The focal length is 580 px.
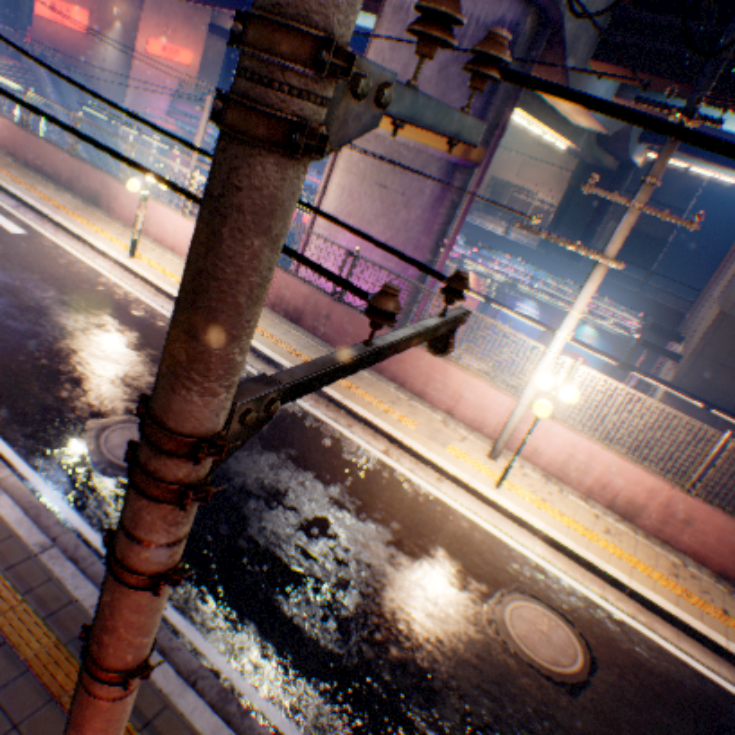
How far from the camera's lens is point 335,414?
11.1 m

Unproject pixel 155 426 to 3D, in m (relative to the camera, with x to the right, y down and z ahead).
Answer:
(-0.54, 0.15, 1.39)

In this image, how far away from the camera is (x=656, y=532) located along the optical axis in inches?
440

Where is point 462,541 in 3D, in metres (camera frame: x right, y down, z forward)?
(1.38, 2.65, 9.21)

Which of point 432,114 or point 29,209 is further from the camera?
point 29,209

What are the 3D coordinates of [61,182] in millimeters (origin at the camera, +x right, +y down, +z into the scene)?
(-9493, -5750, 16483)

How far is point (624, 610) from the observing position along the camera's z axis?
935 cm

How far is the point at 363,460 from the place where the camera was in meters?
10.1

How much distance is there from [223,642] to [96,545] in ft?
5.99

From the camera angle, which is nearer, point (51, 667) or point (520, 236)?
point (51, 667)

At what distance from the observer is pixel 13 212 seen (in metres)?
13.9

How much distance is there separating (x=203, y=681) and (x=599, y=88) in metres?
18.4

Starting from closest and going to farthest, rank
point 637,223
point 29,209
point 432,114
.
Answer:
point 432,114, point 29,209, point 637,223

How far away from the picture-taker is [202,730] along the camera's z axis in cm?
493

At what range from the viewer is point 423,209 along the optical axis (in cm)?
1348

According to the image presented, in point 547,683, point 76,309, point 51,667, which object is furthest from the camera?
point 76,309

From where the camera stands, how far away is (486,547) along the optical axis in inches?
368

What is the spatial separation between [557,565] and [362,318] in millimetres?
6121

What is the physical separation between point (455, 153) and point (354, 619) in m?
9.91

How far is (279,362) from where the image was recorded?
38.5 feet

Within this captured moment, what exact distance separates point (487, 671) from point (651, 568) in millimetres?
4465

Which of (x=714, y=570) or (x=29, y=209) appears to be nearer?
(x=714, y=570)

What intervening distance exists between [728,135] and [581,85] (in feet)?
22.1
